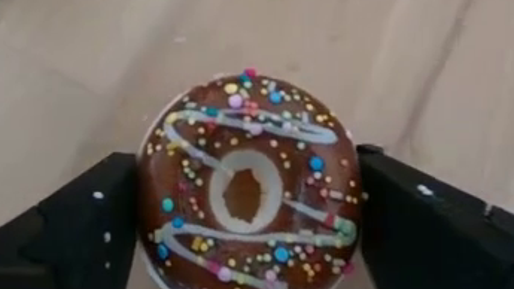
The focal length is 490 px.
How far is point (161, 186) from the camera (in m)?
0.091
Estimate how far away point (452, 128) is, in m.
0.112
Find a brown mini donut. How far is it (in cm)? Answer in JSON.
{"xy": [249, 242], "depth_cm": 8.6}
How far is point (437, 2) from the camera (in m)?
0.121
